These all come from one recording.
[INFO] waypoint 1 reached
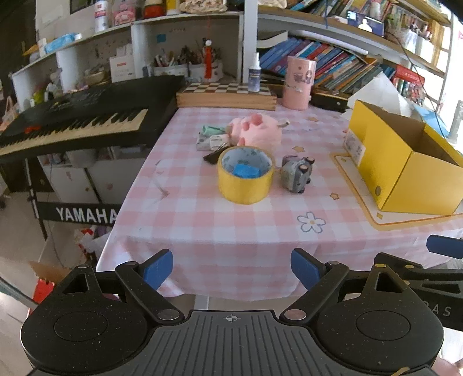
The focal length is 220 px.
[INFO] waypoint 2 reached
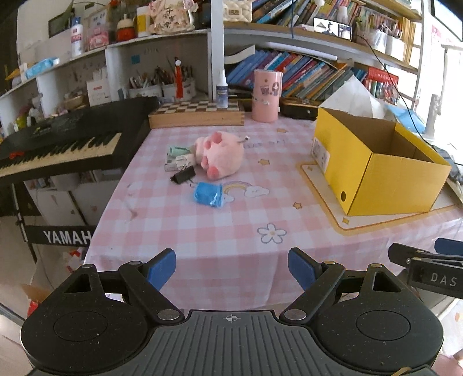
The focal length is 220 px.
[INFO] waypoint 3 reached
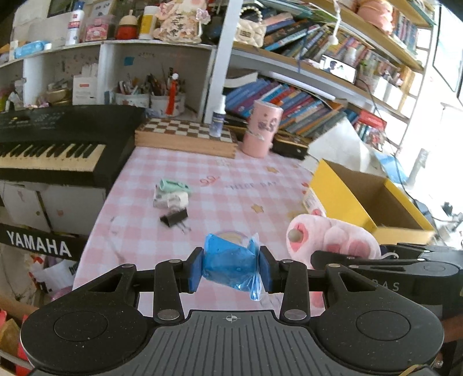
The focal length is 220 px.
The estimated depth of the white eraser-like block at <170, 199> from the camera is 35.3 cm.
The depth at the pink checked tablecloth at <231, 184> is 47.7 cm.
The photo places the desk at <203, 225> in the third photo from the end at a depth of 26.4 cm.
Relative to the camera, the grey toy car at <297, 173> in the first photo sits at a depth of 28.9 cm.
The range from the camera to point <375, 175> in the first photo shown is 30.7 cm.
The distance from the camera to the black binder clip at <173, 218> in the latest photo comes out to 33.4 cm.
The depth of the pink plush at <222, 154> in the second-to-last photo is 35.6 cm.
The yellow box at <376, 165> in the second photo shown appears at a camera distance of 25.0 cm.
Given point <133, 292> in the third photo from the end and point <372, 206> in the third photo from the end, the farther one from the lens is point <372, 206> in the third photo from the end.
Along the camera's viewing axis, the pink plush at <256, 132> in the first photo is 33.5 cm out.
